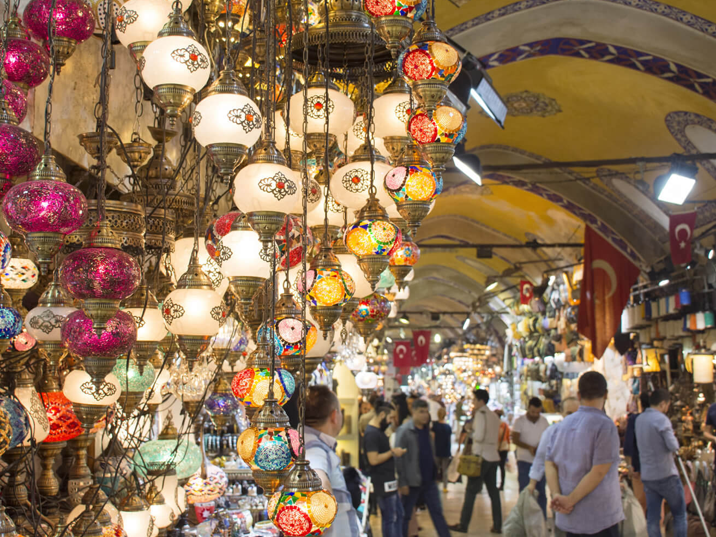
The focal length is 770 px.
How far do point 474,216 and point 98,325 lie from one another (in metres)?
13.4

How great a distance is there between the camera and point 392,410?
10.1 meters

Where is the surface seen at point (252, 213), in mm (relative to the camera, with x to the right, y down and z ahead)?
(-199, -103, 1473)

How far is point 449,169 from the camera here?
8.87 metres

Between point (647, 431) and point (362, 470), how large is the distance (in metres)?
2.55

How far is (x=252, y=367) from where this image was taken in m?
1.66

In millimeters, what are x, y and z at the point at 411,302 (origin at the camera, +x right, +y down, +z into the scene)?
(1980, 1259, 28235)

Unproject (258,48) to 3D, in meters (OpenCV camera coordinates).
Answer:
(-0.30, -0.66, 2.34)

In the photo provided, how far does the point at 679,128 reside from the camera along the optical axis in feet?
25.3

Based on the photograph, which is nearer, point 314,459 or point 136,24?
point 136,24

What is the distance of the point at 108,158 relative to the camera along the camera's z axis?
2494 mm

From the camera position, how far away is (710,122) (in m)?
7.19

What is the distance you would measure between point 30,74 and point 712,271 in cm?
859

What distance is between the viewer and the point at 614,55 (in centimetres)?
679

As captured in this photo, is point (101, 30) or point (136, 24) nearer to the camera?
point (136, 24)

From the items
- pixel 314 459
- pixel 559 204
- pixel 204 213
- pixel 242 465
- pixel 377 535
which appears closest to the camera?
pixel 204 213

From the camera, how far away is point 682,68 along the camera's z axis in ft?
21.4

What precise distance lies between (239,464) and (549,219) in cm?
944

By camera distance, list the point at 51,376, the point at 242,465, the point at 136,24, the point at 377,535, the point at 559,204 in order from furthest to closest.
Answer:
the point at 559,204 → the point at 377,535 → the point at 242,465 → the point at 51,376 → the point at 136,24

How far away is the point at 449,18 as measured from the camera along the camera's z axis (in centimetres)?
590

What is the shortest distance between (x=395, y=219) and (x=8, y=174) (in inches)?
44.1

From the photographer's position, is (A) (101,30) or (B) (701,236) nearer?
(A) (101,30)

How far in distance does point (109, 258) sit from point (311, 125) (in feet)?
2.80
